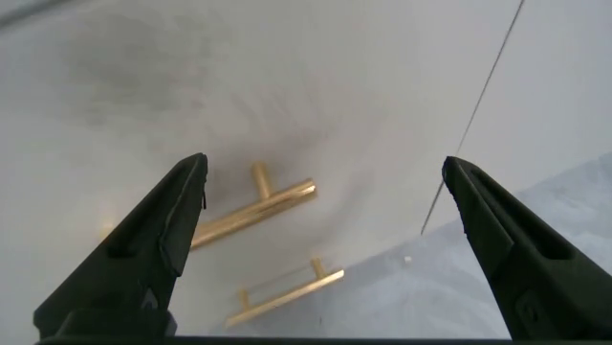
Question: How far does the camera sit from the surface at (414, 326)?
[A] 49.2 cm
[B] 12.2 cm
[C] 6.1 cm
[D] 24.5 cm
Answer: A

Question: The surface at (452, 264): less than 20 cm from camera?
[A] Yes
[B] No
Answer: B

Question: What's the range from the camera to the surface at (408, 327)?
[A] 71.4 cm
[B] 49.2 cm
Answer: B

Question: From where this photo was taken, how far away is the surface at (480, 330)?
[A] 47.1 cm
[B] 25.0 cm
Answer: A

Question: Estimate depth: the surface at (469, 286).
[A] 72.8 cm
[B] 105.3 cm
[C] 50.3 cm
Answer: C

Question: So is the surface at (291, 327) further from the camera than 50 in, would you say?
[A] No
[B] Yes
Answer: A

